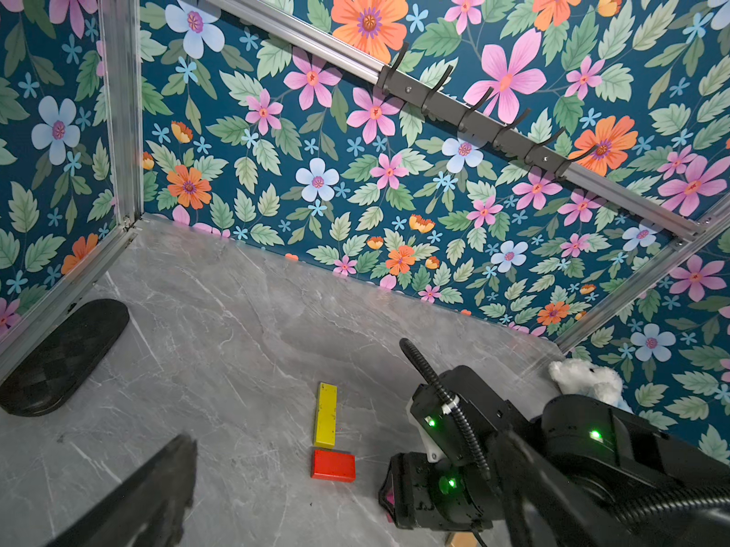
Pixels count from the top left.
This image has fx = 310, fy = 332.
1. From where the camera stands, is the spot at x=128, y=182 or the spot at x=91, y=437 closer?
spot at x=91, y=437
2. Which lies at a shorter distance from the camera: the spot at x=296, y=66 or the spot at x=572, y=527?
spot at x=572, y=527
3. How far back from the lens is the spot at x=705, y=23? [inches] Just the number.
19.4
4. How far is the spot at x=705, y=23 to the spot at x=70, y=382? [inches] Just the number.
39.0
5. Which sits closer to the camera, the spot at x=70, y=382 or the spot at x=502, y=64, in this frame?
spot at x=70, y=382
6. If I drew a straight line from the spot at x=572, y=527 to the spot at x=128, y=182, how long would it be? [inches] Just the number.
29.7
